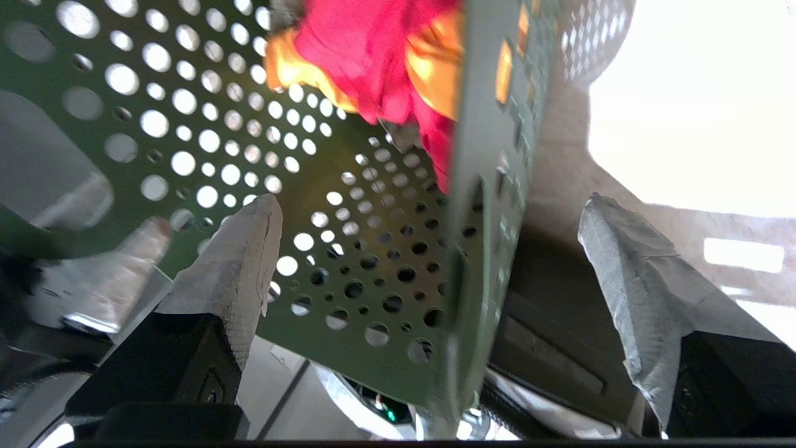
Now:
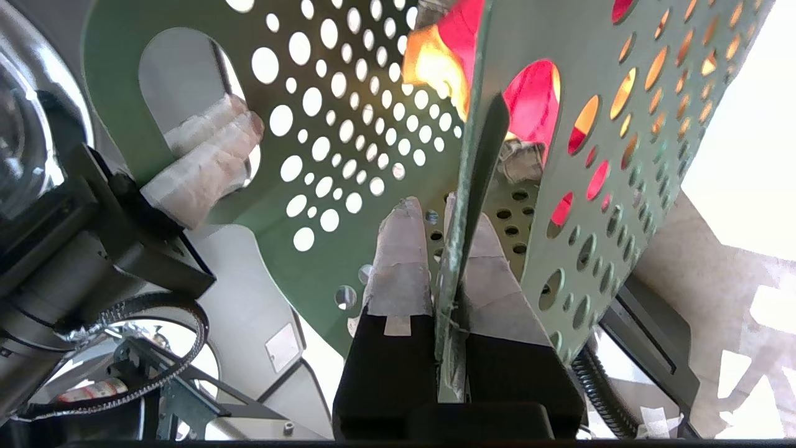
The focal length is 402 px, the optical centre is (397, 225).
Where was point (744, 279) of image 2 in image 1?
[677, 234]
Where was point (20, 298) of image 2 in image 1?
out of view
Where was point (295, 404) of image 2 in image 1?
[320, 398]
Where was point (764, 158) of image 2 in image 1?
[659, 117]
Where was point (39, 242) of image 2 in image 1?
out of view
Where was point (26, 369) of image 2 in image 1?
out of view
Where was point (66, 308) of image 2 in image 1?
out of view
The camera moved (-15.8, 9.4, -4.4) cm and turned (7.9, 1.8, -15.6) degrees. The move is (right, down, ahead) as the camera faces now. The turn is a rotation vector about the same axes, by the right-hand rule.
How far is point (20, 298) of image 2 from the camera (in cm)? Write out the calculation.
In image 1: out of view, so can't triangulate
Depth ≈ 17.5 cm
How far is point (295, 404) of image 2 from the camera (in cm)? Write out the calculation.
In image 1: (320, 398)
Lens distortion: small
Without the rotation = (320, 398) rotated by (-7.9, -1.8, 15.6) degrees = (246, 437)
Disparity in x = 246 - 295 = -49 px
Pixels from centre = 246 - 397 = -151 px
Depth = (focal length · move right - pixels from centre · move ahead) / disparity = (402 · (-15.8) - (-151) · (-4.4)) / (-49) = (-6351.6 - 664.4) / (-49) = -7016 / (-49) = 143.2 cm
